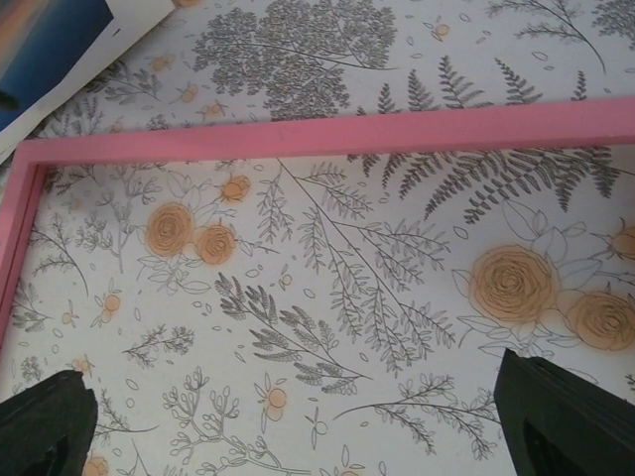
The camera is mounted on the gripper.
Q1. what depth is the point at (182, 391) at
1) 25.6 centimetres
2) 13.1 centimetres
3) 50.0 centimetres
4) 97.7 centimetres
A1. 1

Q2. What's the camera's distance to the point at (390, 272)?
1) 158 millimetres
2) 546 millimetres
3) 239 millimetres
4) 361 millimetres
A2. 3

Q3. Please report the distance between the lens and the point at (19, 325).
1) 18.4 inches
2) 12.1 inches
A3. 2

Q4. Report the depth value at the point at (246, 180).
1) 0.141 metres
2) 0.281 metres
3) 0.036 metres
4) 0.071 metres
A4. 2

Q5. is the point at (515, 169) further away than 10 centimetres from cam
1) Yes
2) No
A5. 1

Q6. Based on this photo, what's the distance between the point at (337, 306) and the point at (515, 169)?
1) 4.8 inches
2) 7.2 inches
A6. 1

